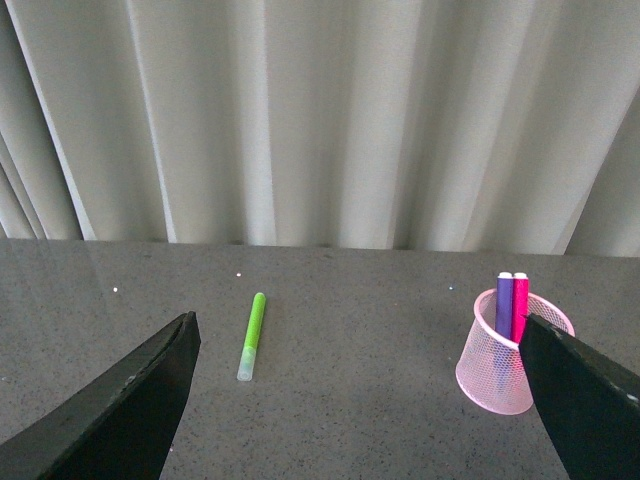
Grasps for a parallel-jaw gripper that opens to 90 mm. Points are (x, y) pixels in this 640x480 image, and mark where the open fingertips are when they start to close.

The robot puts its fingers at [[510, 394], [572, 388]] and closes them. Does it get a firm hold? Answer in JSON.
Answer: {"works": false, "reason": "misses"}

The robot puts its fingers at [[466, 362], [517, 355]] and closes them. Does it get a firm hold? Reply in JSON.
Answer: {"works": true}

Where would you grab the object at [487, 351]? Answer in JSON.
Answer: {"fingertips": [[472, 282], [536, 326]]}

